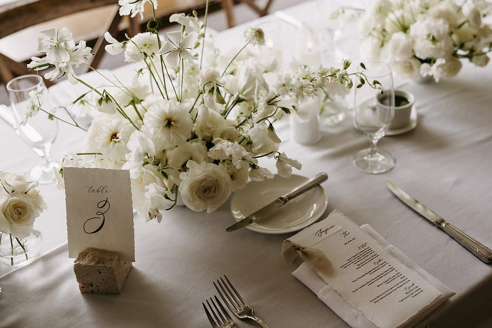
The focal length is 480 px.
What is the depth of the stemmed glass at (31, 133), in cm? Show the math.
Edges: (17, 77), (51, 183)
Physical span ≈ 25.3 cm
Span in pixels = √((51 - 17)² + (183 - 77)²) = 111 px
Distance = focal length × physical span / span in pixels = 480 × 25.3 / 111 = 109.4 cm
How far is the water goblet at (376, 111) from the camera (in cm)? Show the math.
Edges: (374, 61), (373, 173)
Physical span ≈ 25.0 cm
Span in pixels = √((374 - 373)² + (173 - 61)²) = 112 px
Distance = focal length × physical span / span in pixels = 480 × 25.0 / 112 = 107.1 cm
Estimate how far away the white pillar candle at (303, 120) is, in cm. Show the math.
Edges: (309, 98), (312, 144)
Physical span ≈ 11.8 cm
Span in pixels = √((312 - 309)² + (144 - 98)²) = 46 px
Distance = focal length × physical span / span in pixels = 480 × 11.8 / 46 = 123.1 cm
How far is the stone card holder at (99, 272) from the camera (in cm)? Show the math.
Edges: (73, 266), (132, 266)
Physical span ≈ 10.6 cm
Span in pixels = 132 - 73 = 59 px
Distance = focal length × physical span / span in pixels = 480 × 10.6 / 59 = 86.2 cm
